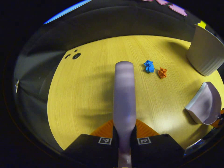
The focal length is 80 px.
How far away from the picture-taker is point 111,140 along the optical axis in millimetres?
63

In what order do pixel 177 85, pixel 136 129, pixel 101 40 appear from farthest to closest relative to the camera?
pixel 101 40, pixel 177 85, pixel 136 129

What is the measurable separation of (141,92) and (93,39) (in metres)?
0.444

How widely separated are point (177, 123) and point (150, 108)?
109 millimetres

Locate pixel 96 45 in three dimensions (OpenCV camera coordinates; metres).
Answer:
(-0.097, -0.245, 0.364)

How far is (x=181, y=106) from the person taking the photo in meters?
0.139

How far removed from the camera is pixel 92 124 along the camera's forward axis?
0.578 ft

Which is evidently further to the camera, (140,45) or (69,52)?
(69,52)

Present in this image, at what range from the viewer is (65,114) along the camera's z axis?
20.6 centimetres

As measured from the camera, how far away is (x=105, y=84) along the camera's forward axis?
227 mm

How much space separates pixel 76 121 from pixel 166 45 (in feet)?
1.827

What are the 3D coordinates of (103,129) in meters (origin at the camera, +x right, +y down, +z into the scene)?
(-0.016, 0.080, 0.094)

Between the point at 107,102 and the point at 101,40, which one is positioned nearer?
the point at 107,102

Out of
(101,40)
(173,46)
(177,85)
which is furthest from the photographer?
(101,40)

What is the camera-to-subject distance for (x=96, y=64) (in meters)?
0.282

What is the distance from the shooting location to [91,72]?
0.264 metres

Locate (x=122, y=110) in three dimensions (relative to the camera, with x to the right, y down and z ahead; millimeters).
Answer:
(15, 43, 103)

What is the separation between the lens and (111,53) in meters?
0.298

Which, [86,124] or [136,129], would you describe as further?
[86,124]

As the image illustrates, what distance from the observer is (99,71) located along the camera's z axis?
0.260 m

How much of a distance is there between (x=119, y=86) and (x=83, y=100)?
15.1 cm

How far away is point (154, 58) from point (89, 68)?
26.1 cm

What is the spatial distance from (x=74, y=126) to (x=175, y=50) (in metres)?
0.569
